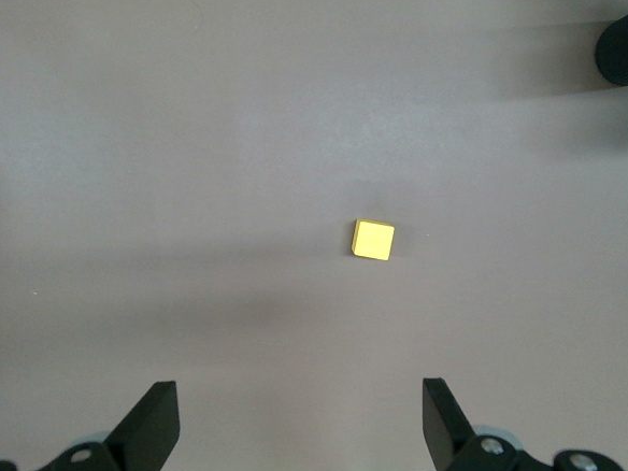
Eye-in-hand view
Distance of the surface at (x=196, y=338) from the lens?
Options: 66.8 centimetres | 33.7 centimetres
66.8 centimetres

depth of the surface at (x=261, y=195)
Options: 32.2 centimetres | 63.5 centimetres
63.5 centimetres

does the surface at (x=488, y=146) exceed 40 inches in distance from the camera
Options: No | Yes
No

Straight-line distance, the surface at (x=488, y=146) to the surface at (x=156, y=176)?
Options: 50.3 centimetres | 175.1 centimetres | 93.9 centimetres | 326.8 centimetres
50.3 centimetres

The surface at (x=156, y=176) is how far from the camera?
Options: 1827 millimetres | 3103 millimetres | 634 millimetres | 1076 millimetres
634 millimetres

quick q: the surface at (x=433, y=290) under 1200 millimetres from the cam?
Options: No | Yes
Yes

